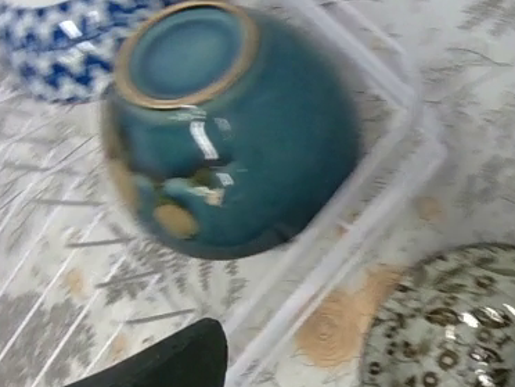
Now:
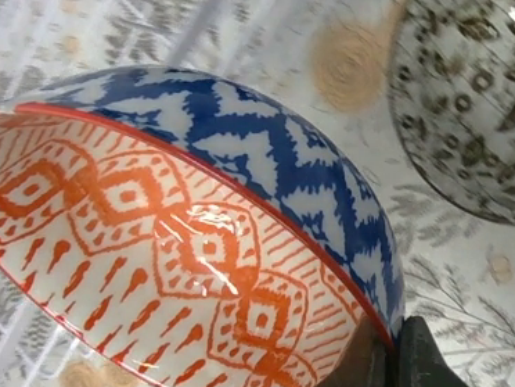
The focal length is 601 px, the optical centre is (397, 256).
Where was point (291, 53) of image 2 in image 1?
[275, 308]
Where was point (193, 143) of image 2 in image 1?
moved
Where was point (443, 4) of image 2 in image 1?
[410, 306]
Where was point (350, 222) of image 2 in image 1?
moved
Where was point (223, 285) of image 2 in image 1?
out of view
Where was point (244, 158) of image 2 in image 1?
moved
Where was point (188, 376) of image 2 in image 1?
out of view
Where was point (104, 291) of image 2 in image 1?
out of view
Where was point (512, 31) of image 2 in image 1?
[475, 317]
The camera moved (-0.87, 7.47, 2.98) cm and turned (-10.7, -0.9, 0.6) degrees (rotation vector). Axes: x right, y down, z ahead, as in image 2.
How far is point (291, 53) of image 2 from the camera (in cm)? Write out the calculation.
In image 1: (275, 308)
Lens distortion: small
With the camera's turn undone = (275, 308) rotated by (10.7, 0.9, -0.6) degrees = (285, 197)
Parallax in y = 197 - 53 = 144 px
Pixels from centre = 197 - 256 = -59 px
Depth = (focal length * move down - pixels from centre * move ahead) / parallax = (601 * 7.47 - (-59) * 2.98) / 144 = (4489.47 - (-175.82)) / 144 = 4665.29 / 144 = 32.4 cm
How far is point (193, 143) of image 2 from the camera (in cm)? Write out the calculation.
In image 1: it moved, so can't triangulate
Estimated depth ≈ 10.1 cm
